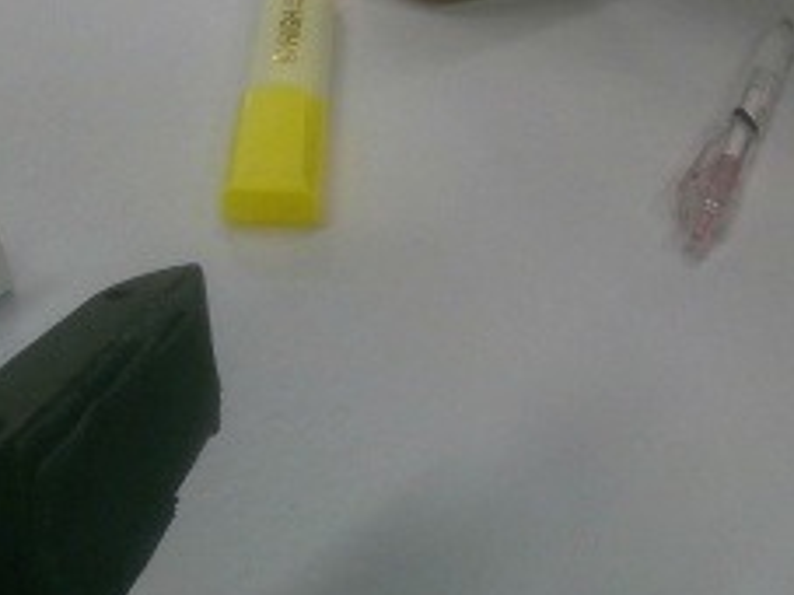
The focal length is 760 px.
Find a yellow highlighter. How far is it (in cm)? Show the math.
Location: (271, 176)
Edges: (246, 92), (323, 98)
Apparent span = √((323 − 246)² + (98 − 92)²) = 77 px
Physical span ≈ 2.0 cm
Depth = focal length × physical span ÷ apparent span = 760 × 2.0 ÷ 77 = 19.7 cm
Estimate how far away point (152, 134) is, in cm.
20.8
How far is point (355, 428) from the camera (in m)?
0.155
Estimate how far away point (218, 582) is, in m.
0.131
